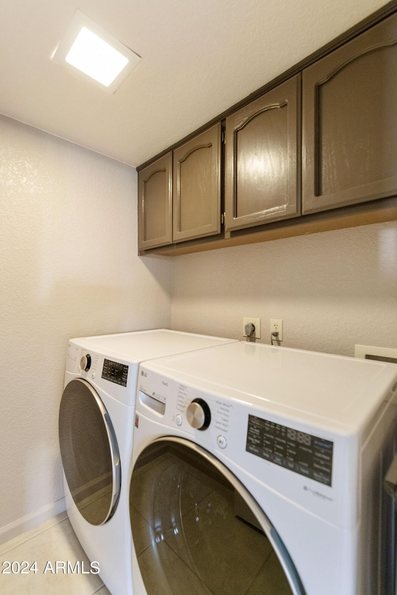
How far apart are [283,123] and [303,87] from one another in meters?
0.13

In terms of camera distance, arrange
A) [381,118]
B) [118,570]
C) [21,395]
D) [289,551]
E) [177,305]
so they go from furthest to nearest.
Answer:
[177,305] → [21,395] → [118,570] → [381,118] → [289,551]

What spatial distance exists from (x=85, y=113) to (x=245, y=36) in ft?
2.61

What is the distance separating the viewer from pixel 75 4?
2.55ft

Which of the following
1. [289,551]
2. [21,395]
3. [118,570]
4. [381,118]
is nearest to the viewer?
[289,551]

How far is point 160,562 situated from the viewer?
2.50 ft

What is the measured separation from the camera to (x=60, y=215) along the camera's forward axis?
1440 millimetres

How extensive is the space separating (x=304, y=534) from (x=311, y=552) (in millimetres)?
27

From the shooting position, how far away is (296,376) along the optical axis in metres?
0.75

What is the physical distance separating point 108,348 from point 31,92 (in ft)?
3.89

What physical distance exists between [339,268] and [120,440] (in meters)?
1.13

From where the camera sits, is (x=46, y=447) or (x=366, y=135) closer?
(x=366, y=135)

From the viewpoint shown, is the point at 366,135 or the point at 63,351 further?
the point at 63,351

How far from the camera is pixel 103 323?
1.63 meters

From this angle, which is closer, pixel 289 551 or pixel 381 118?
pixel 289 551

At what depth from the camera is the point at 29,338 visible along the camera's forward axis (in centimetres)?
135

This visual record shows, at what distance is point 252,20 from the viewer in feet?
2.70

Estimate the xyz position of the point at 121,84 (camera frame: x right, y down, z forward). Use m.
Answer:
(-0.32, -0.90, 1.06)

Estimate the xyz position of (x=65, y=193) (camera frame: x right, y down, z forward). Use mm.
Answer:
(-776, -609, 1460)

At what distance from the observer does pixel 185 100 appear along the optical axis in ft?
3.79

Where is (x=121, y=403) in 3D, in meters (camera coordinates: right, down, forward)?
(-0.27, 0.38, 0.89)

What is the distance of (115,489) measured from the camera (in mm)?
874

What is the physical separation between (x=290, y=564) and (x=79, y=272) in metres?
1.53
